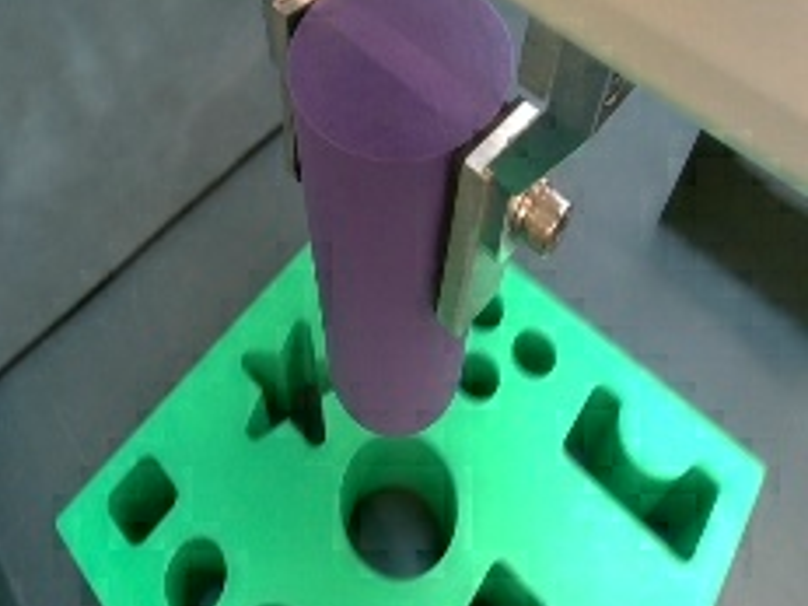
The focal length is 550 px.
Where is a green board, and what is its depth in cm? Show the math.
Location: (592, 523)
Endpoints: (64, 513), (746, 513)
Size in pixels = 746 − 64 = 682 px
Real size ≈ 30.0 cm
Distance from the camera = focal length × real size / size in pixels = 550 × 30.0 / 682 = 24.2 cm
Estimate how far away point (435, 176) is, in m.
0.109
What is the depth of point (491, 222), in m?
0.107
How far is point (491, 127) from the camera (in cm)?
10.9
